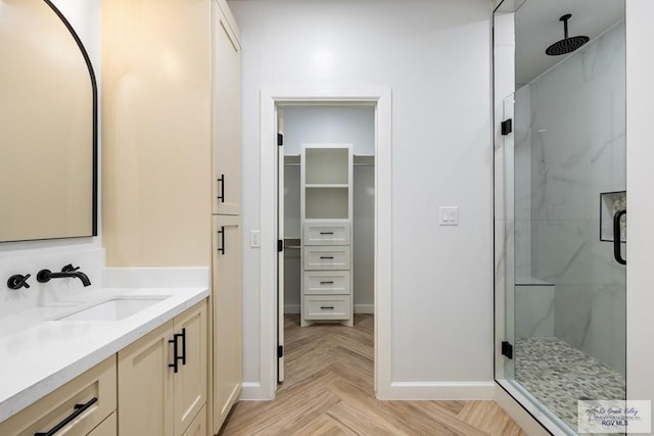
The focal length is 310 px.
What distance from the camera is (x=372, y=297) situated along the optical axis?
3.85 meters

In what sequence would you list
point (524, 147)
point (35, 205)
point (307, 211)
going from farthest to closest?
point (307, 211) > point (524, 147) > point (35, 205)

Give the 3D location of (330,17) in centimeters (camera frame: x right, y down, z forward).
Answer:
(2, -135, 207)

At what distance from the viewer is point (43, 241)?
4.18 ft

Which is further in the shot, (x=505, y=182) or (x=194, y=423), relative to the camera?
(x=505, y=182)

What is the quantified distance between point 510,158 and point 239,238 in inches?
73.0

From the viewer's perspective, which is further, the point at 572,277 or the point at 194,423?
the point at 572,277

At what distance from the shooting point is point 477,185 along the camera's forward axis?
2.07 m

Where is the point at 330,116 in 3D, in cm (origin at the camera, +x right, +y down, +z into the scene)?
(4, -124, 379)

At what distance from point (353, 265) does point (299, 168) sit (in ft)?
4.42

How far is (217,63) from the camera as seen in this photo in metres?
1.63

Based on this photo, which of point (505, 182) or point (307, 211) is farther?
point (307, 211)

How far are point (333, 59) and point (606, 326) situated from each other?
7.61 ft

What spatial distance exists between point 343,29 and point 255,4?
0.61m

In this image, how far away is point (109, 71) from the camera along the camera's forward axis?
1.57 metres

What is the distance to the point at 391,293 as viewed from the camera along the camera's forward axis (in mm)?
2059

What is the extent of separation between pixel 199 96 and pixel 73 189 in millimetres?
723

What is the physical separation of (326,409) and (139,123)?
199 centimetres

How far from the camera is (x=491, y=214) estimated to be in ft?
6.77

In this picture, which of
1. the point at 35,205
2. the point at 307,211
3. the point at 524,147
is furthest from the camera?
the point at 307,211

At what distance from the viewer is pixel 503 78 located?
205 cm

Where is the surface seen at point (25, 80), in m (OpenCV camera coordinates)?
(-1.15, -0.53, 1.18)

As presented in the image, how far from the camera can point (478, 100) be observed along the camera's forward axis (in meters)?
2.06
